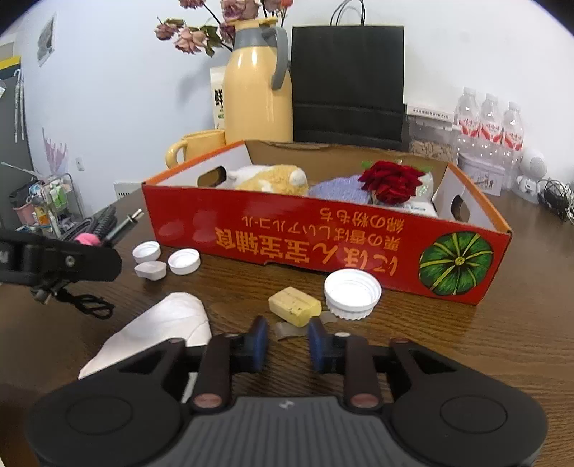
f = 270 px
1. Would pushing the red rose at 390,179 to the right, as seen from the camera, move it toward the yellow block at 294,305?
no
2. For someone standing across from the camera and looking straight back at it, is the red rose at 390,179 to the right or left of the yellow block at 294,305?
left
